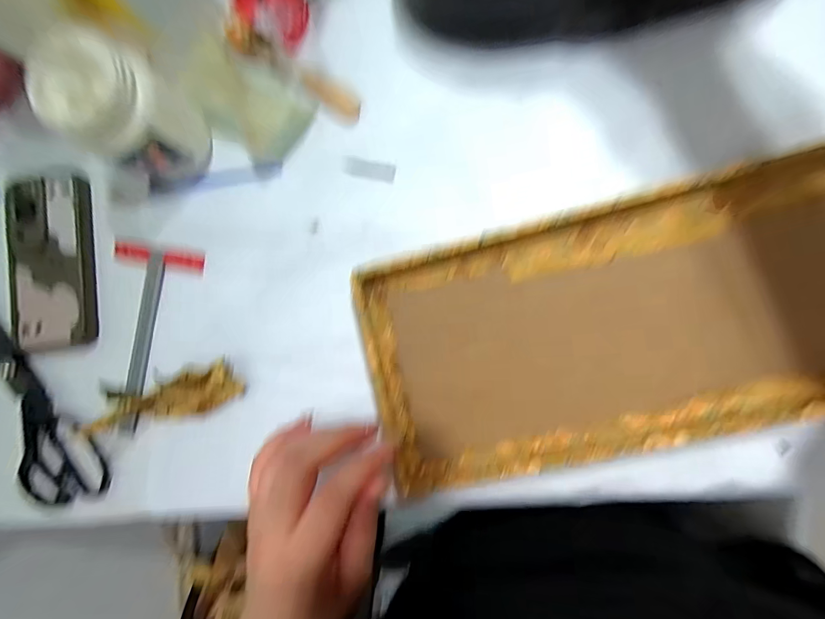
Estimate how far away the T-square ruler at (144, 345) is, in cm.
32.7
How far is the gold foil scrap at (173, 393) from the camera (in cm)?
31.1
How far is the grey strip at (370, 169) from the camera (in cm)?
30.4
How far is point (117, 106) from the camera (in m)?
0.247
